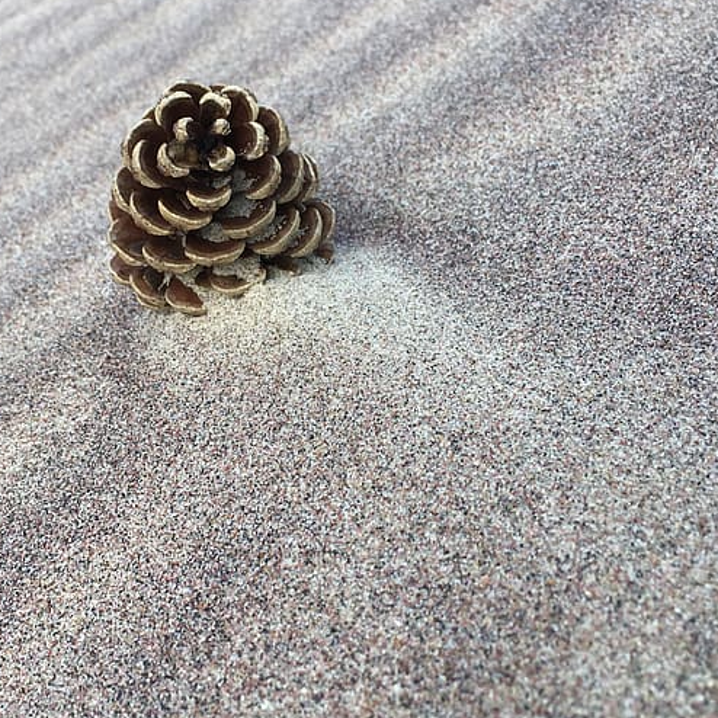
* **viewer distance to the pine cone at [211, 198]:** 233 millimeters.
* **additional distance the spot at [580, 53] beyond the spot at [701, 340]:** 79 millimeters.
* **distance between the spot at [711, 144] and the pine cone at [211, 198]:** 124 millimeters.
* **est. distance the spot at [580, 53] to the spot at [566, 239]:** 76 millimeters.
* **camera range to the spot at [566, 239]:** 250 millimeters.
* **the spot at [711, 144] distance to camera:** 259 millimeters.
